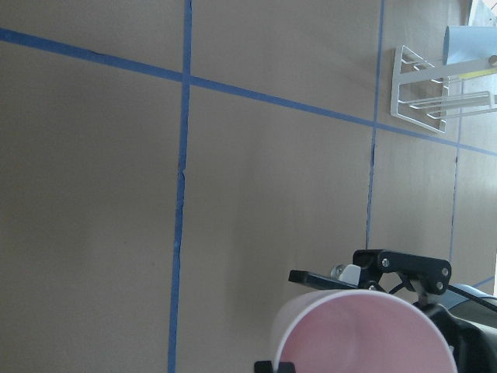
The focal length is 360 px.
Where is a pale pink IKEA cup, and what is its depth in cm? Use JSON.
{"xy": [327, 330], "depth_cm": 25.6}
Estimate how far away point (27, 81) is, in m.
0.30
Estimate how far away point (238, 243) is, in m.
0.46
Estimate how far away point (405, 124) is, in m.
0.73
